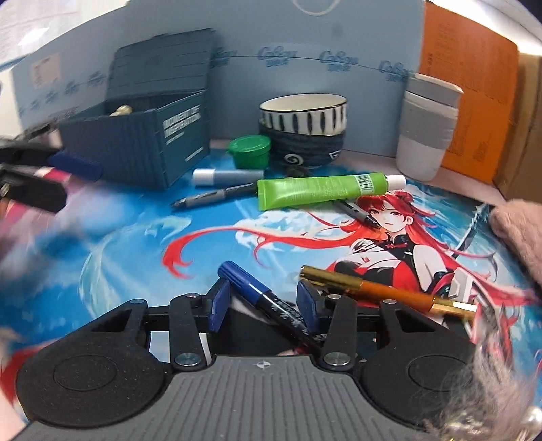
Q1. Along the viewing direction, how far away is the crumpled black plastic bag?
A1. This photo doesn't show any crumpled black plastic bag.

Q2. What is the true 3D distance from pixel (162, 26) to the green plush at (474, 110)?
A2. I can't see the green plush here.

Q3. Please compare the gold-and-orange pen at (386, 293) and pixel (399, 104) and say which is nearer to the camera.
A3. The nearer one is the gold-and-orange pen at (386, 293).

